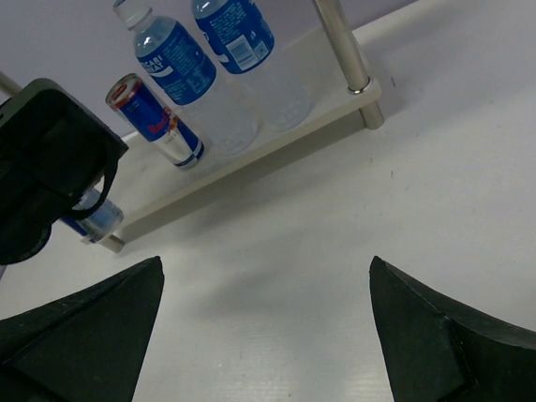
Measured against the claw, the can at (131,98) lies left.
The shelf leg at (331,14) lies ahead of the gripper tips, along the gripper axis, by 311mm.
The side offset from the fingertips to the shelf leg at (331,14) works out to 56mm right.
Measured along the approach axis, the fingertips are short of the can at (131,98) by 308mm.
